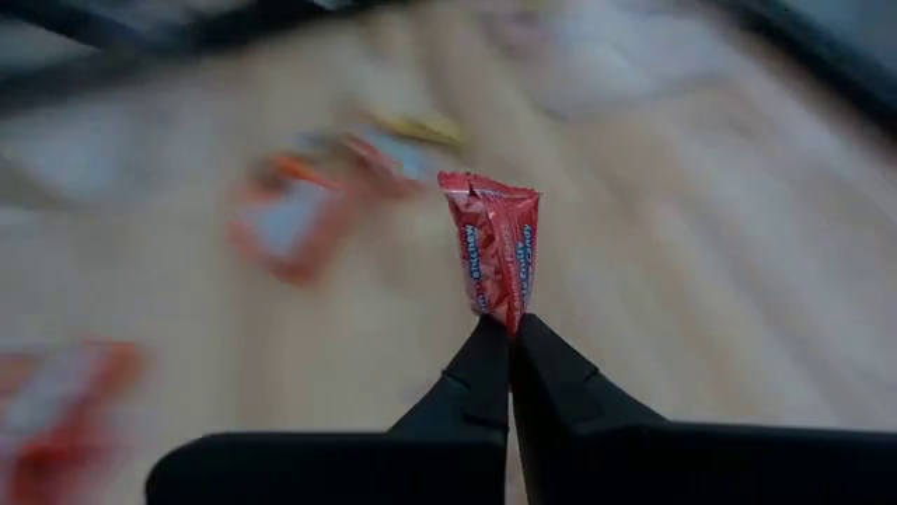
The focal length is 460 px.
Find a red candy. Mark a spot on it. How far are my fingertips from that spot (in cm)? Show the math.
Where the fingertips would meet: pixel (496, 333), depth ≈ 10.9 cm
Red candy: pixel (494, 208), depth ≈ 10.3 cm
Ahead = object depth - fingertip depth = 10.3 - 10.9 = -0.6 cm
Right of the fingertips ≈ -0.1 cm
Down from the fingertips ≈ -2.9 cm
Total distance = √(ahead² + right² + down²) = √((-0.6)² + (-0.1)² + (-2.9)²) = 3.0 cm
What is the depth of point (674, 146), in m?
0.298
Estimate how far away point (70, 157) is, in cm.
39.9
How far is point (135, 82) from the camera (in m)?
0.458
